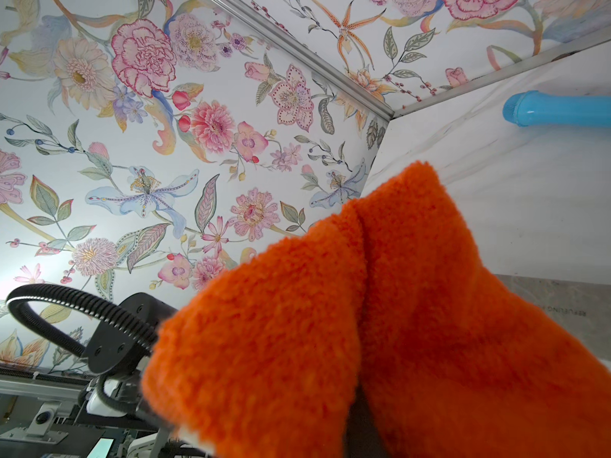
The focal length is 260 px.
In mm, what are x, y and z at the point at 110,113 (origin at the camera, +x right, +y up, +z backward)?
(-489, 273, -659)

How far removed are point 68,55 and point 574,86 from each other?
3.309 feet

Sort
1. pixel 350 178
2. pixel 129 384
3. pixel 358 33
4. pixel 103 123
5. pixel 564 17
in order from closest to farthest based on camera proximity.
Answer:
pixel 129 384 → pixel 564 17 → pixel 358 33 → pixel 103 123 → pixel 350 178

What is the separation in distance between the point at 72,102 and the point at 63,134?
0.074 metres

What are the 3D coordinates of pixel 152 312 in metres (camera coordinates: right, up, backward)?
(-0.119, -0.060, -0.209)

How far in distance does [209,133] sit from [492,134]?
0.682 m

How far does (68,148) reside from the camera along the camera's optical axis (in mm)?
647

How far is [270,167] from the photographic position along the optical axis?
79.6cm

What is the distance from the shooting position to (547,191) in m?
0.337

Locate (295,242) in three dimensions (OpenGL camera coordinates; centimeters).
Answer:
(-0.3, -0.3, -7.3)

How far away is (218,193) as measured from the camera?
76.5cm

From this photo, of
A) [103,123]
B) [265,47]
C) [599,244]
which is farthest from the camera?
[265,47]

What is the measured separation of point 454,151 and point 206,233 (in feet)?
2.219

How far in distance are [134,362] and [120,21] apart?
0.792m

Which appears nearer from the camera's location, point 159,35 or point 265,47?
point 159,35

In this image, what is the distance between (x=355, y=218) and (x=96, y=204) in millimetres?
821

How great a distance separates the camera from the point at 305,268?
0.068 metres

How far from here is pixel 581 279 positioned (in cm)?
28.2

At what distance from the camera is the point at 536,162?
363 mm

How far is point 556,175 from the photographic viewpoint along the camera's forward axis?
1.099 feet

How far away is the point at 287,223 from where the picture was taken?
84.1 centimetres

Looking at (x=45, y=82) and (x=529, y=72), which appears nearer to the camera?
(x=529, y=72)
